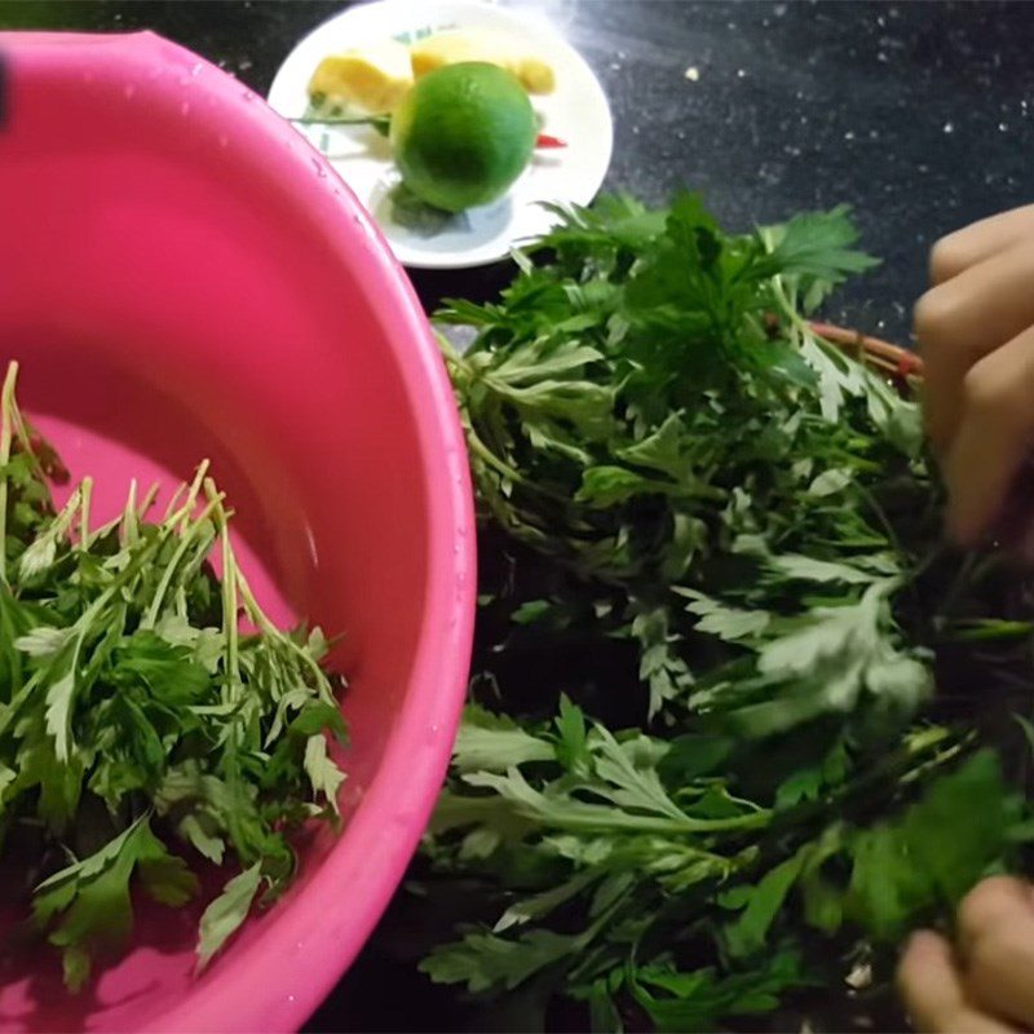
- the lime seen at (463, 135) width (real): 4.7 centimetres
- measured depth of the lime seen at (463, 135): 65.7 centimetres
